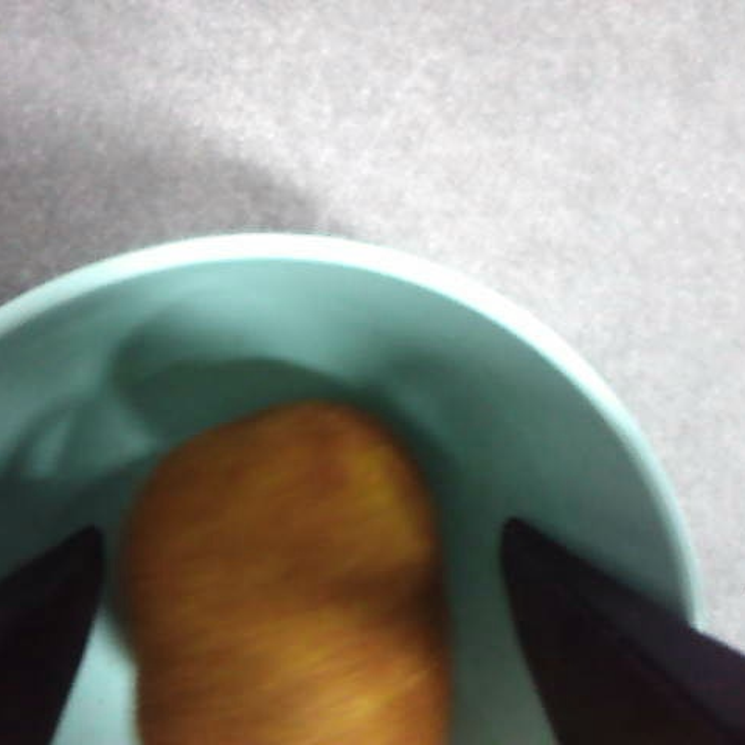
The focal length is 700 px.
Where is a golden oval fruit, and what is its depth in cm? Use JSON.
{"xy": [291, 576], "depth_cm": 10.2}
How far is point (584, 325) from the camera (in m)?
0.158
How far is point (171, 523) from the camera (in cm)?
10.6
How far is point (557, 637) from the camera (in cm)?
10.0
